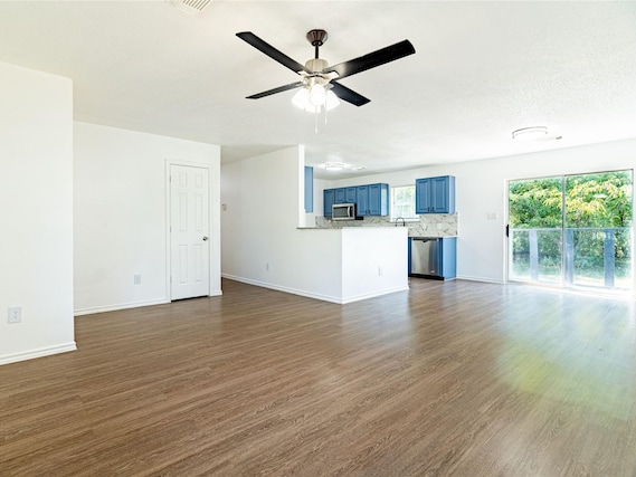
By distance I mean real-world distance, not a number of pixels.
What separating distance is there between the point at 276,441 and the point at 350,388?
0.75 metres

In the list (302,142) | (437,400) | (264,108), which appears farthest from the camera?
(302,142)

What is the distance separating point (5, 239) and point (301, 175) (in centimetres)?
379

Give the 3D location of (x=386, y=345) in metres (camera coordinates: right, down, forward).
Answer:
(0.64, 1.02, 3.18)

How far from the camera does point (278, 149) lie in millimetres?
5713

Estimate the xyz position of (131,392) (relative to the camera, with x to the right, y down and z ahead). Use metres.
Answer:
(-1.28, 1.05, 2.21)

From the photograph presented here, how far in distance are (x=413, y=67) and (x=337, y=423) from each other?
8.94 ft

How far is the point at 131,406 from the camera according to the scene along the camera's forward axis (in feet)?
6.70

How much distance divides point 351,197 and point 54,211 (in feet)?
22.4

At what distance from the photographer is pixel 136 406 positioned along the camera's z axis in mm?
2044

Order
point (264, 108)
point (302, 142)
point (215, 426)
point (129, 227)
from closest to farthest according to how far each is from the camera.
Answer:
point (215, 426) → point (264, 108) → point (129, 227) → point (302, 142)

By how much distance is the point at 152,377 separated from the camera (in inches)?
96.5

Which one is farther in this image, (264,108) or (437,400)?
(264,108)

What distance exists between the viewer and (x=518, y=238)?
6557 mm

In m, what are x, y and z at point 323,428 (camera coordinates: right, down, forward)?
(0.03, 1.07, 1.87)

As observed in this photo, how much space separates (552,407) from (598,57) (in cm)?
261

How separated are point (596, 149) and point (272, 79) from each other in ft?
18.0

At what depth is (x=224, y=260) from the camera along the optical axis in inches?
284

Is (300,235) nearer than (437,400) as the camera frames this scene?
No

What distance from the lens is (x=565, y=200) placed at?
19.6ft

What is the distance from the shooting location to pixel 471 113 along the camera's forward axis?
13.0ft

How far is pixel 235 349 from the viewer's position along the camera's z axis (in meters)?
3.04
